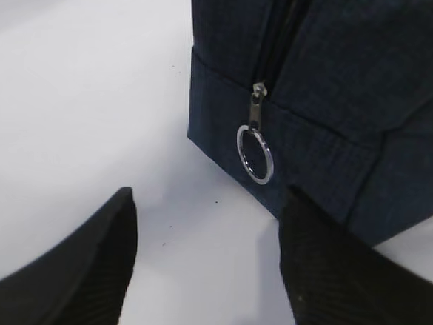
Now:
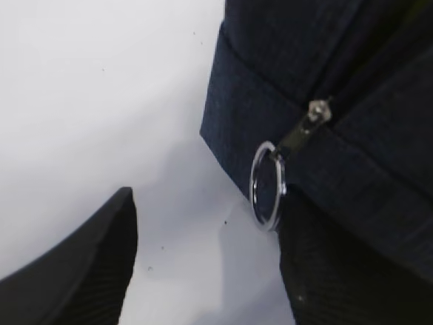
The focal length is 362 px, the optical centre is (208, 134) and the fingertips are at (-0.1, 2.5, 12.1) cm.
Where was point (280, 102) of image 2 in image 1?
[236, 89]
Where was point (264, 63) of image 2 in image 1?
[221, 65]
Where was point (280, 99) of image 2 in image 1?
[236, 87]
